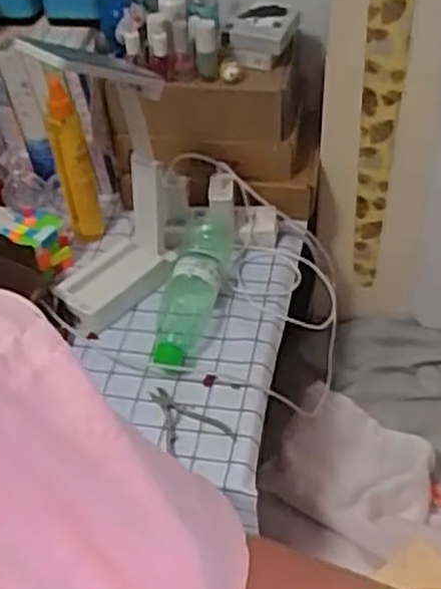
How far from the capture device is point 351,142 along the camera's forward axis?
134.6 centimetres

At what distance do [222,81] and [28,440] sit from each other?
778 mm

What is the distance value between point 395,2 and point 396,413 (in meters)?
0.52

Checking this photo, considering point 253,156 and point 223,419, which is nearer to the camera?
point 223,419

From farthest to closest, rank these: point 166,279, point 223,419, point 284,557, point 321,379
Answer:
point 321,379
point 166,279
point 223,419
point 284,557

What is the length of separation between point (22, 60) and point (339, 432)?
614 mm

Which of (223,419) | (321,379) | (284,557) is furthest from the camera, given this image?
(321,379)

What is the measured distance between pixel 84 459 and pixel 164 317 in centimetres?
66.4

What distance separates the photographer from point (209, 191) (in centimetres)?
98.2

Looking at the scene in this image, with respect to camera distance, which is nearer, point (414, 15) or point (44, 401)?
point (44, 401)

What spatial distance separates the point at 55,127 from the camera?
0.95m

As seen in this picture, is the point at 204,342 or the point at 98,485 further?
the point at 204,342

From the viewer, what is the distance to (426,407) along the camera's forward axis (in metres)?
1.10

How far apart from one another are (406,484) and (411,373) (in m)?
0.21

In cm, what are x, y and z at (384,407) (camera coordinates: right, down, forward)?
(22.9, 15.9, 110.1)

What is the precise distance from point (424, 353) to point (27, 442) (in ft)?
3.19

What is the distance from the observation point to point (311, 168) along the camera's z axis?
3.376 ft

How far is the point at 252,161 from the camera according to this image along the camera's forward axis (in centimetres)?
100.4

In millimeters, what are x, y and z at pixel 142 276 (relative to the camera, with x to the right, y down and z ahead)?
(-93, -20, 956)

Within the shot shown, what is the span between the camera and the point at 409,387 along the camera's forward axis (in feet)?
3.68

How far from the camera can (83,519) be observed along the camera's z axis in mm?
250

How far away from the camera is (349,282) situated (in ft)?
3.79

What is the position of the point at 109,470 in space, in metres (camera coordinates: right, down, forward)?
(-0.037, 0.058, 0.260)
